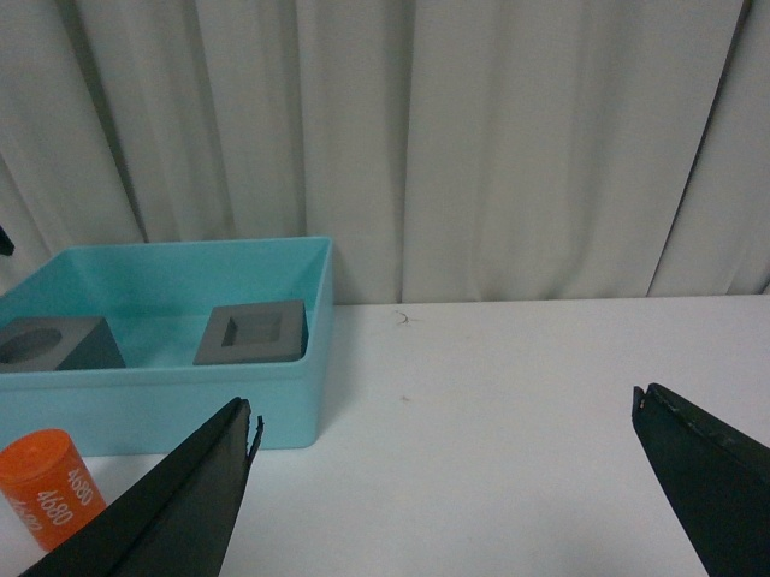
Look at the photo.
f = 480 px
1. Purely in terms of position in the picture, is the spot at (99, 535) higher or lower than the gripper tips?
Lower.
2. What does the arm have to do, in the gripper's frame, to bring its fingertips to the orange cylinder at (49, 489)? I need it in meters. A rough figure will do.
Left 0.23 meters / down 0.20 meters / forward 0.13 meters.
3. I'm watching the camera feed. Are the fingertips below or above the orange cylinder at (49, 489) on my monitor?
Above.
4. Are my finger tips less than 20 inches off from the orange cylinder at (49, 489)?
Yes.
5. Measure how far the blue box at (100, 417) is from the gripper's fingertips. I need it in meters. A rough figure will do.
0.38 meters.
